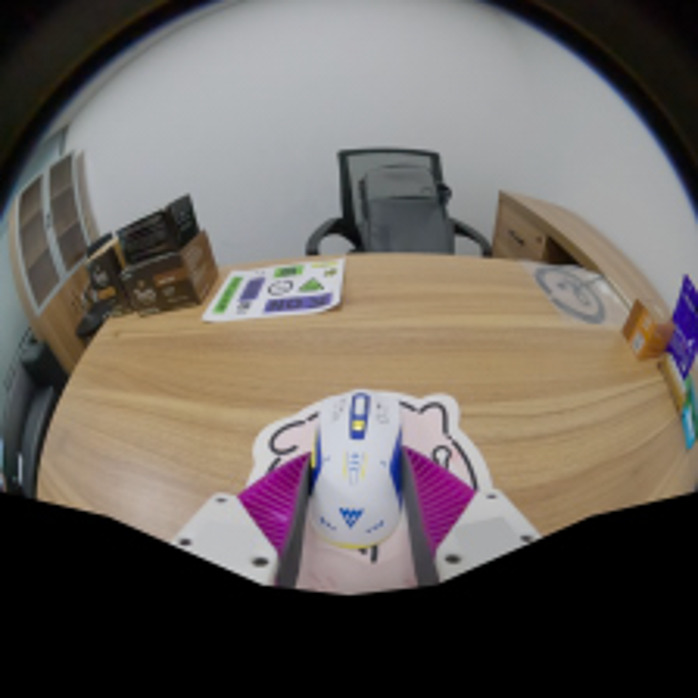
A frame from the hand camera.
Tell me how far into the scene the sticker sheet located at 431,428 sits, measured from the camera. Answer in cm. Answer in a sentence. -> I'd say 22 cm.
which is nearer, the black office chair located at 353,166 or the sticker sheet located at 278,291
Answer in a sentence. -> That's the sticker sheet.
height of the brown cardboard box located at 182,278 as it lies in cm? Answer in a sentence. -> It's 9 cm tall.
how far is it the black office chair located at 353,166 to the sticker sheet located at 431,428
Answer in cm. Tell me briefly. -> Approximately 107 cm.
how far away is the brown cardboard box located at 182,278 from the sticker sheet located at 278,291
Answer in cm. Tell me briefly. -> 16 cm or so.
